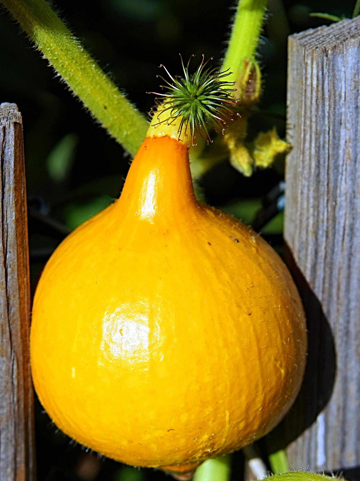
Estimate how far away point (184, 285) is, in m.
0.549
